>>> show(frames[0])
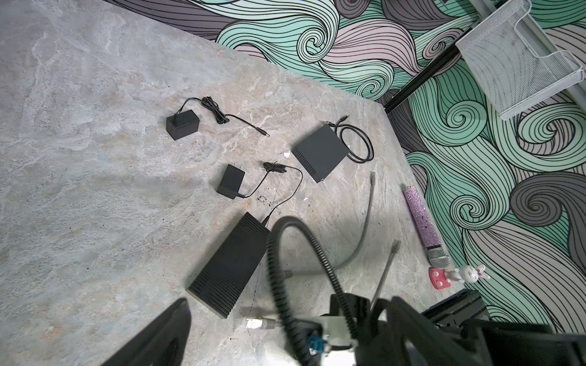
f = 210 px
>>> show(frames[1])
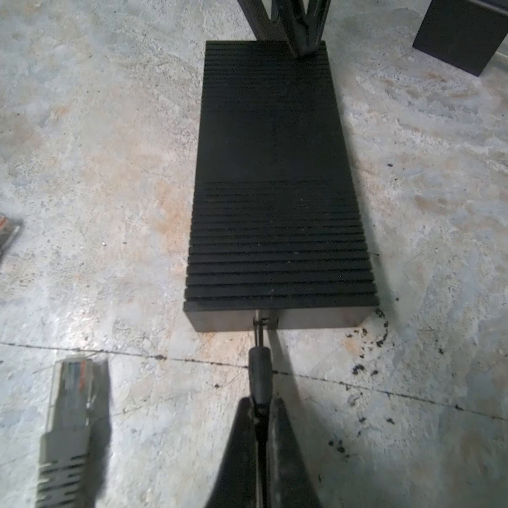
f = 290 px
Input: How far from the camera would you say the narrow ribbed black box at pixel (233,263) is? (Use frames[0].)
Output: 32cm
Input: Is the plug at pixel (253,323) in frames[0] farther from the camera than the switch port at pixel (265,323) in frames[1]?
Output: yes
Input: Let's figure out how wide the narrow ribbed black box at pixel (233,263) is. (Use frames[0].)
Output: 7cm
